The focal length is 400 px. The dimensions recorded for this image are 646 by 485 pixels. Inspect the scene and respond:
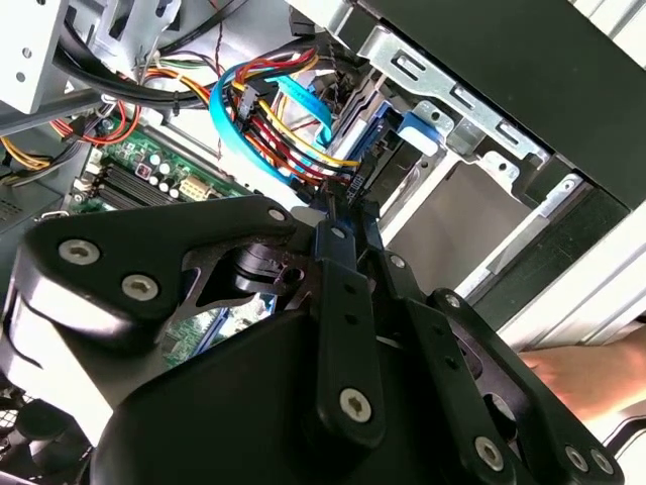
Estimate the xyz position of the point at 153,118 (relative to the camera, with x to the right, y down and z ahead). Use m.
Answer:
(-0.128, -0.093, 0.305)

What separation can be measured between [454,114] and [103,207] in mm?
299

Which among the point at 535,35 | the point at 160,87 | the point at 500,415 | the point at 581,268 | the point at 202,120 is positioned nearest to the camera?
the point at 500,415

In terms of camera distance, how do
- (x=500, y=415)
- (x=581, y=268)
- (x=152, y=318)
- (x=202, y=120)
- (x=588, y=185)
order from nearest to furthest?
(x=152, y=318)
(x=500, y=415)
(x=588, y=185)
(x=202, y=120)
(x=581, y=268)

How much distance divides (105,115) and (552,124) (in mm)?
284

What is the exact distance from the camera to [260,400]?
6.6 centimetres

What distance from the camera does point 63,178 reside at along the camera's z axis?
1.104ft

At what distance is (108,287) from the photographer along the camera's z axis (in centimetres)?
6.6

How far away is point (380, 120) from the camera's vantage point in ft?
0.55

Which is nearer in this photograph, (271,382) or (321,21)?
(271,382)

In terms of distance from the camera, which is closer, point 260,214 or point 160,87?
point 260,214

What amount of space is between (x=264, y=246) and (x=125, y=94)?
18.2 cm

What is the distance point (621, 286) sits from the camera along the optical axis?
14.51 inches

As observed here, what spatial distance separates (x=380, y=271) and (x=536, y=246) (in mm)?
82

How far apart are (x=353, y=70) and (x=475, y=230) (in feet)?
0.40

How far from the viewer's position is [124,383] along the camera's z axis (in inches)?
2.53

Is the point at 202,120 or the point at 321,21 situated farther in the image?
the point at 202,120

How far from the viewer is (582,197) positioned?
154 millimetres

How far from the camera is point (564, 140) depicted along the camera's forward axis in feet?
0.47

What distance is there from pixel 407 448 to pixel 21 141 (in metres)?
0.38

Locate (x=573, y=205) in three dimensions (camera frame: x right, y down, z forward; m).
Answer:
(0.099, -0.014, 0.156)

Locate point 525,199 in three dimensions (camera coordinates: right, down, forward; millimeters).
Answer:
(81, -16, 158)

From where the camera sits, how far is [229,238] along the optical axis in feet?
0.31
